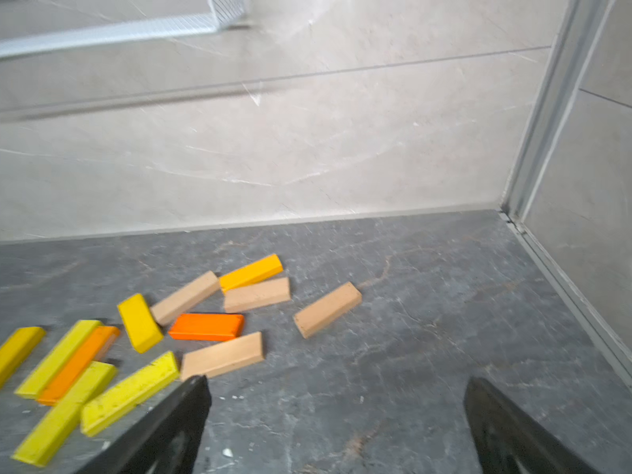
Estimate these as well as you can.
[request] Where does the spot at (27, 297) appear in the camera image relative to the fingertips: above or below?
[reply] above
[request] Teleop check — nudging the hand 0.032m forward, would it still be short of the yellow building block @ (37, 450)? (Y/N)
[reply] Y
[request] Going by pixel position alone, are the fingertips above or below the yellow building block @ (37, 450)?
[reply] above
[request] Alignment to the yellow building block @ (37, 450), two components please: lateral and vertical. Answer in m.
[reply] left by 0.30m and down by 0.20m
